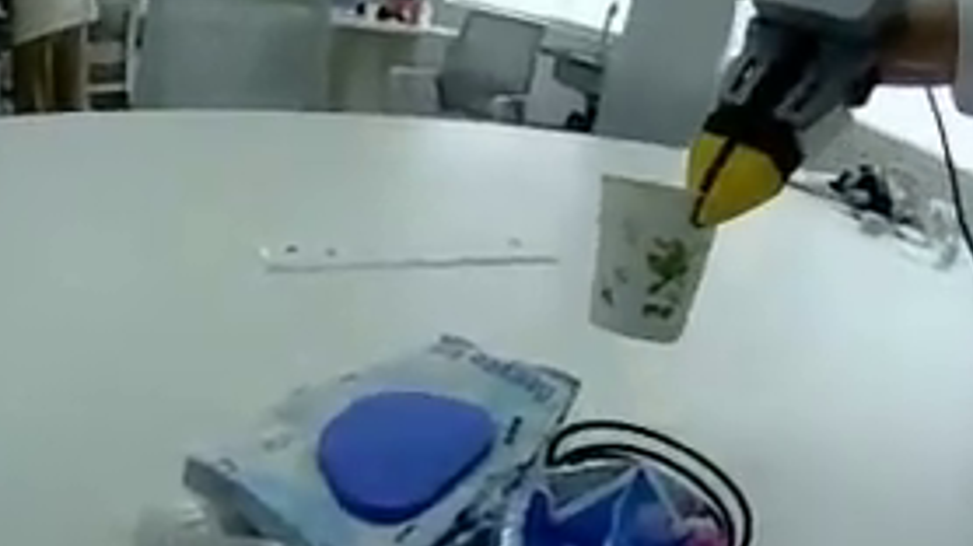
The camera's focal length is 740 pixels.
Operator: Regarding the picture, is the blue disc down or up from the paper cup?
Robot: down
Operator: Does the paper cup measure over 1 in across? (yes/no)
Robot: yes
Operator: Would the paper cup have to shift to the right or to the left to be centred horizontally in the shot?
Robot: left
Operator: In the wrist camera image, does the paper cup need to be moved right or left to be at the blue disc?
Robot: left
